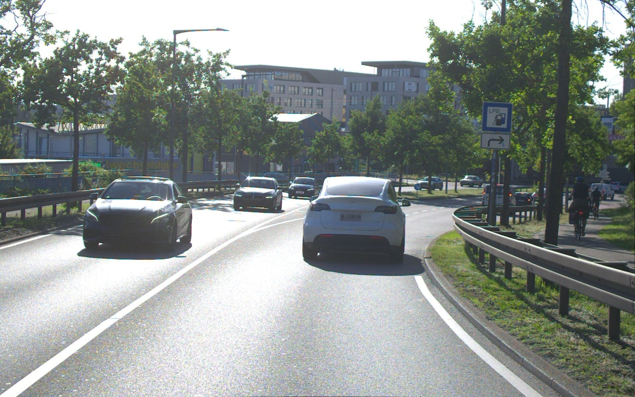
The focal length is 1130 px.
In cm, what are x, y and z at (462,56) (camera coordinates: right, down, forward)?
(346, -322, 2664)

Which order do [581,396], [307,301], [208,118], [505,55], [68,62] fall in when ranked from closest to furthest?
[581,396]
[307,301]
[505,55]
[68,62]
[208,118]

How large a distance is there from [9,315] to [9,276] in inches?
185

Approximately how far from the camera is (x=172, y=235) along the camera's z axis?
2286 centimetres

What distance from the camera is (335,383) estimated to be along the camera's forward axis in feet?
28.1

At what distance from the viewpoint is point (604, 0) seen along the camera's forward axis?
48.2 feet

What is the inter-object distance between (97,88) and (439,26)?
51.0ft

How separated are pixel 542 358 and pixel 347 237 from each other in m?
10.7

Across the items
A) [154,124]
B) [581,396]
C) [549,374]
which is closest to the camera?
[581,396]

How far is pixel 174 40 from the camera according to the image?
65419mm

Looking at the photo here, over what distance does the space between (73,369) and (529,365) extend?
3703mm

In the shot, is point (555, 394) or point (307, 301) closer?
point (555, 394)

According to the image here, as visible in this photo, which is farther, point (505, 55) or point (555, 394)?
point (505, 55)

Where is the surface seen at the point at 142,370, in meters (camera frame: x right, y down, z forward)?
(-1.37, 1.39, 8.97)

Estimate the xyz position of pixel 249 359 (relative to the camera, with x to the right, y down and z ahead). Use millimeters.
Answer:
(-567, 1403, 9710)

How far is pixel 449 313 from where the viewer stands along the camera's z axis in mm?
13297

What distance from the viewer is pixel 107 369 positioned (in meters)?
9.01

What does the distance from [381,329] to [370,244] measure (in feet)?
27.4

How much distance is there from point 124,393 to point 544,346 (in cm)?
407

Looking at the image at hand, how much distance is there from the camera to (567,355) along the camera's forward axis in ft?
31.8

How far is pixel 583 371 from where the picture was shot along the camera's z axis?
8862 millimetres

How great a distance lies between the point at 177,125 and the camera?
177 feet
